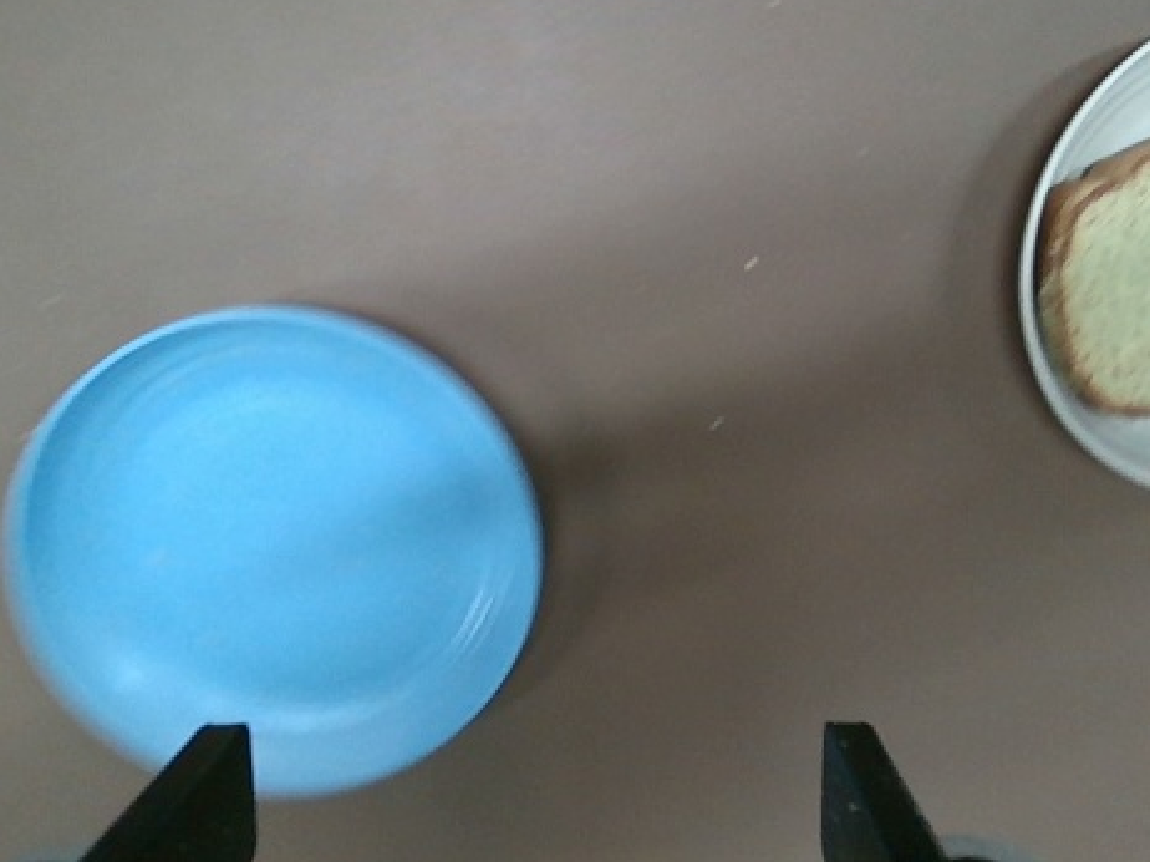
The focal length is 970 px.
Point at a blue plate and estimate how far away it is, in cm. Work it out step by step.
Location: (272, 539)
Opposite edges: (11, 488), (535, 607)
Size in pixels = sqrt((535 - 11)**2 + (607 - 488)**2) = 537 px
Physical size ~ 20.2 cm
Distance = focal length * physical size / size in pixels = 970 * 20.2 / 537 = 36.5 cm
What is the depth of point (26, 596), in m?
0.365
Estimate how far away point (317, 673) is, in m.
0.397
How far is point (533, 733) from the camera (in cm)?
42.0
